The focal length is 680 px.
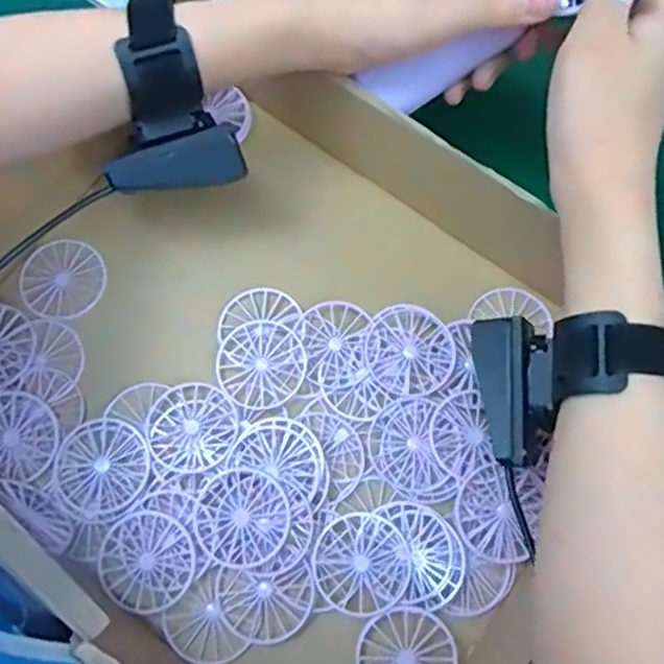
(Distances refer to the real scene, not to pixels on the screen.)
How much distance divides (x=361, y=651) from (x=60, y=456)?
0.191 metres

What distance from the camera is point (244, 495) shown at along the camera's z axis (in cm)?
35.7

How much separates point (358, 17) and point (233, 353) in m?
0.189

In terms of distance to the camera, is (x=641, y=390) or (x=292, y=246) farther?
(x=292, y=246)

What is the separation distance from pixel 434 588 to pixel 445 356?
0.409 ft

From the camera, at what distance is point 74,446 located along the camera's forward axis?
371 mm

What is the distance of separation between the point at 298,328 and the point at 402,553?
13.7cm

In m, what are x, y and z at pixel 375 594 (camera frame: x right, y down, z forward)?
(0.022, 0.135, 0.348)

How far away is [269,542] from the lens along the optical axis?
354mm

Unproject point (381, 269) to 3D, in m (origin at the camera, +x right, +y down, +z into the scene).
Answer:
(0.036, -0.045, 0.491)

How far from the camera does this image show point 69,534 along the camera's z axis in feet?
1.158

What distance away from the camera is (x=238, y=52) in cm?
33.2

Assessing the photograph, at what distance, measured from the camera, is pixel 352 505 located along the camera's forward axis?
368 mm

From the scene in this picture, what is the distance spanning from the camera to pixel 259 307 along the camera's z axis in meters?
0.401

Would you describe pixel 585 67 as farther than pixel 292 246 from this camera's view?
No

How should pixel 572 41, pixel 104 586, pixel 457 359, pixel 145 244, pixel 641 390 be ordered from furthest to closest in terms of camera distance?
1. pixel 145 244
2. pixel 457 359
3. pixel 104 586
4. pixel 572 41
5. pixel 641 390

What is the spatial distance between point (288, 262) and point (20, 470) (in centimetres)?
22.2

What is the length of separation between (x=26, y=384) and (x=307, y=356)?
158 mm

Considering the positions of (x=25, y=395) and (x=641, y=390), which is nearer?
(x=641, y=390)

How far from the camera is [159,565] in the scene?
1.155 ft

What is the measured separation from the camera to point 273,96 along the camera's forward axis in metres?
0.438

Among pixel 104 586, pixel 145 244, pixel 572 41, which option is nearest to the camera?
pixel 572 41

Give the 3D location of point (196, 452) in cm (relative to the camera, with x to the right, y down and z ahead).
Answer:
(-7.4, 6.6, 37.3)
